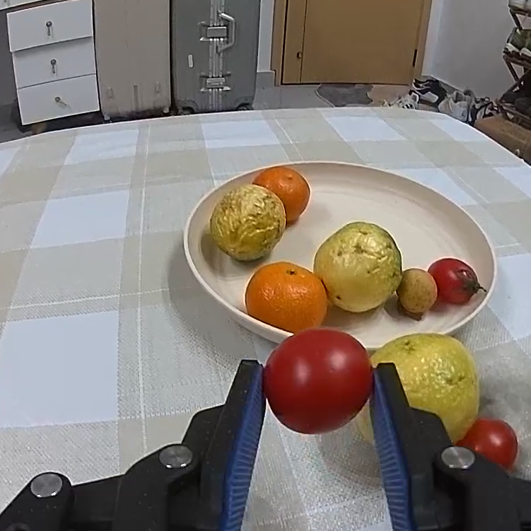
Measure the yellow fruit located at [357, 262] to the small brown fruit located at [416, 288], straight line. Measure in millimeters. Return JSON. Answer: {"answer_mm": 47}
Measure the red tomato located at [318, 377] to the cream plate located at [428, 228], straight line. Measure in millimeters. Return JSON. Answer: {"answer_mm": 274}
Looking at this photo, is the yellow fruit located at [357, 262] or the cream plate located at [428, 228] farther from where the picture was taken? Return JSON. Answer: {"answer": "cream plate"}
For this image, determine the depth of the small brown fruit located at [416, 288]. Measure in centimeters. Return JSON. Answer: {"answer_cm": 27.1}
